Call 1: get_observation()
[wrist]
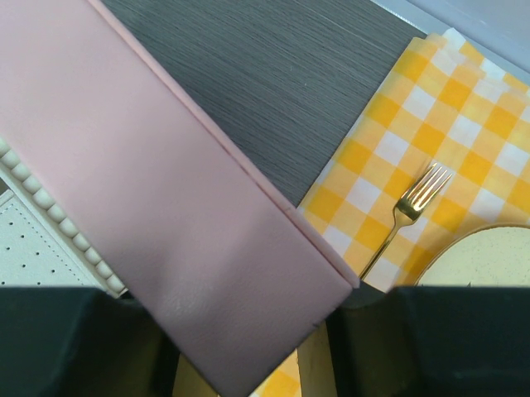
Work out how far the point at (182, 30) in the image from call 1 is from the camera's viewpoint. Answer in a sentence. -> The camera is separated from the point at (182, 30) in the image from call 1 by 32.0 cm.
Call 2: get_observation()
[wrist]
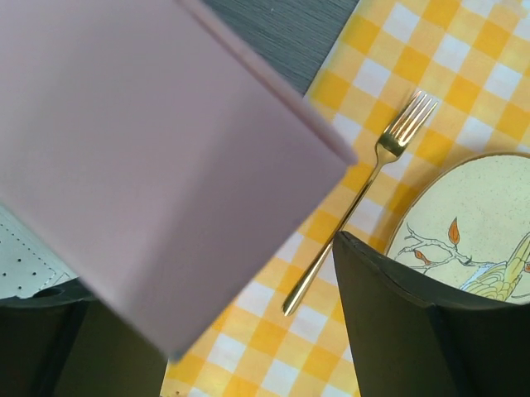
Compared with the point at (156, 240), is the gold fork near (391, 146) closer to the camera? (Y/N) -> N.
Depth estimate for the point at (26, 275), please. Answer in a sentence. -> The z-distance from the camera to the point at (26, 275) is 19.7 cm.
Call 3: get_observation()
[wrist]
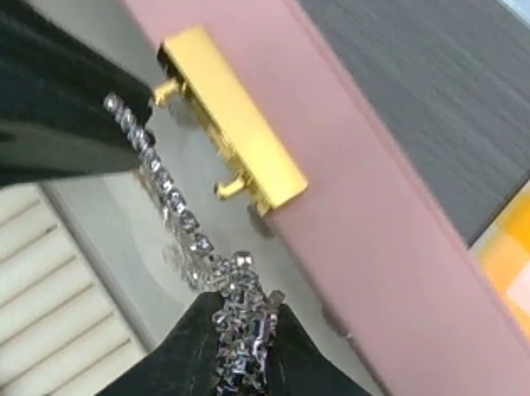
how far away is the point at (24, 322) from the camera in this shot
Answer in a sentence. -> The z-distance from the camera to the point at (24, 322) is 26.4 cm.
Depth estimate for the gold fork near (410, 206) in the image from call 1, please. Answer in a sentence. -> Looking through the camera, the gold fork near (410, 206) in the image from call 1 is about 29.4 cm away.
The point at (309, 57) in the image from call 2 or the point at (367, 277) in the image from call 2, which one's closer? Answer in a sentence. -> Of the point at (367, 277) in the image from call 2 and the point at (309, 57) in the image from call 2, the shallower in depth is the point at (367, 277) in the image from call 2.
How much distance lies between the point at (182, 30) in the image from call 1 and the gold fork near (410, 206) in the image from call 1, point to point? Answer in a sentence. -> The 3D distance between the point at (182, 30) in the image from call 1 and the gold fork near (410, 206) in the image from call 1 comes to 27.8 cm.
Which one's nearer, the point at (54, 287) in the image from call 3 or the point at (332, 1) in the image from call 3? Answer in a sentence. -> Comparing the point at (54, 287) in the image from call 3 and the point at (332, 1) in the image from call 3, the smaller distance from the camera belongs to the point at (54, 287) in the image from call 3.
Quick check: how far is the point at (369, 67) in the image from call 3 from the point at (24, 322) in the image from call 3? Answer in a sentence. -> The straight-line distance between the point at (369, 67) in the image from call 3 and the point at (24, 322) in the image from call 3 is 23.0 cm.
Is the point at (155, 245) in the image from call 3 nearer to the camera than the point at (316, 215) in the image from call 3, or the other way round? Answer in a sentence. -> When the point at (316, 215) in the image from call 3 and the point at (155, 245) in the image from call 3 are compared by distance to the camera, the closer is the point at (316, 215) in the image from call 3.
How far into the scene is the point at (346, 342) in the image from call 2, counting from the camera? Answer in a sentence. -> The point at (346, 342) in the image from call 2 lies at roughly 27.5 cm from the camera.
